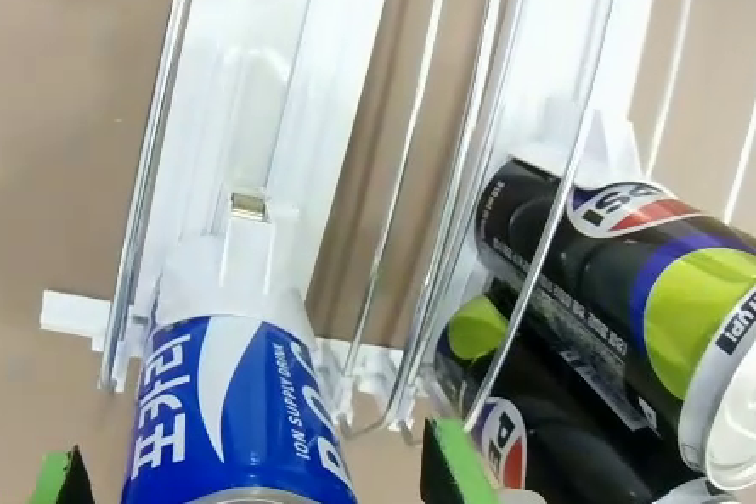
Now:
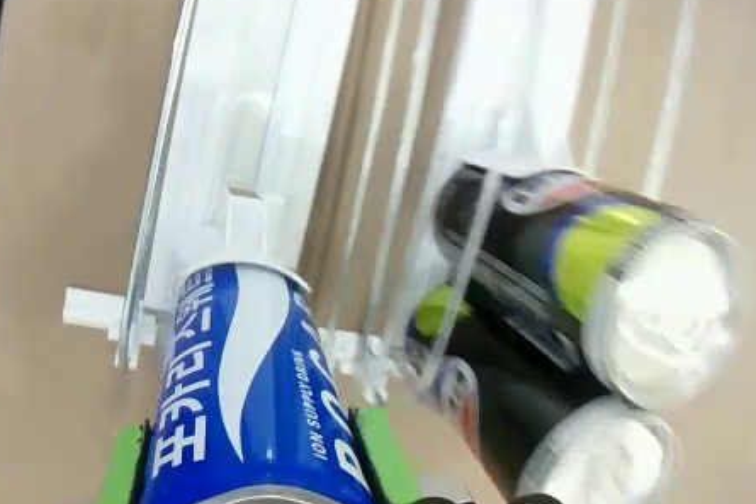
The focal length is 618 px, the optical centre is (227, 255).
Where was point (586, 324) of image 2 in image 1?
[684, 404]
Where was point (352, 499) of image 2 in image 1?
on the gripper
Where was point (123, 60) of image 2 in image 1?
[110, 22]
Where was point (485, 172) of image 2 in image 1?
[545, 176]
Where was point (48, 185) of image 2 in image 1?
[21, 171]
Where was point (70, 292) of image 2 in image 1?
[48, 296]
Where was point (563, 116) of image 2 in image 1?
[625, 107]
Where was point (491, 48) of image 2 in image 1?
[552, 24]
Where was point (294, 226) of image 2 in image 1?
[313, 226]
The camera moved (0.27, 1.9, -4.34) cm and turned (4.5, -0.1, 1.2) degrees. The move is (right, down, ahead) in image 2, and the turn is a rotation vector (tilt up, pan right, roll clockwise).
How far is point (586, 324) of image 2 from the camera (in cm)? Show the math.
In image 1: (684, 404)
Lens distortion: too large to triangulate
Depth by eye ≈ 14.5 cm
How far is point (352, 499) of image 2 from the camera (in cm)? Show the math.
In image 1: it moves with the camera, so can't triangulate
Depth by eye ≈ 10.2 cm
